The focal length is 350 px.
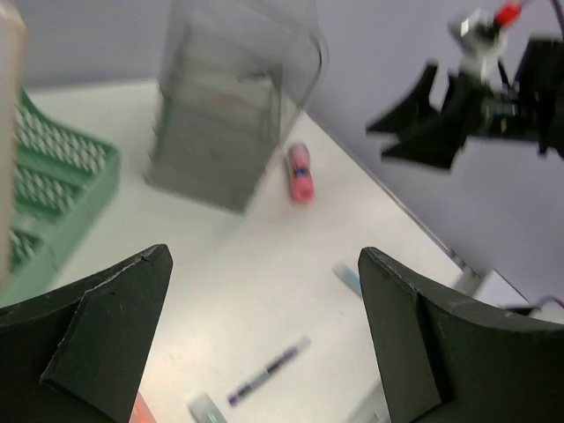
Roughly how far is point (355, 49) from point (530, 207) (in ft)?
1.663

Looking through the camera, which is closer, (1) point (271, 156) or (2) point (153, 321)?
(2) point (153, 321)

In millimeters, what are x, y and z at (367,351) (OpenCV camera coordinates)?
(140, 208, 526)

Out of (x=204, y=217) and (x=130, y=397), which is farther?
(x=204, y=217)

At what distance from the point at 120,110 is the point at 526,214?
2.676 ft

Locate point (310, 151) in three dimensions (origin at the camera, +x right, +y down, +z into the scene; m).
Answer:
(0.079, -0.142, 0.777)

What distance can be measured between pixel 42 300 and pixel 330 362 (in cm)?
47.0

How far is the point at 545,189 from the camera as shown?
0.651m

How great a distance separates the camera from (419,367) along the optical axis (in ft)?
0.285

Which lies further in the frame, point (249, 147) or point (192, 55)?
point (249, 147)

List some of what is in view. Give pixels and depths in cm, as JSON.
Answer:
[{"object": "pen", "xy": [266, 378], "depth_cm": 44.6}]

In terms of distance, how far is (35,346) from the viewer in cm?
6.9

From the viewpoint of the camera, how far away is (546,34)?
57.3 cm

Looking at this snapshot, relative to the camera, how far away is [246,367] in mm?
446

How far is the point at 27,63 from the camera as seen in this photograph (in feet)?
1.809

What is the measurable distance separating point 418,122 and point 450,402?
43.7 cm

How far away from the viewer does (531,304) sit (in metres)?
0.740

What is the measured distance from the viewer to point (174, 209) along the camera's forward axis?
0.551 meters
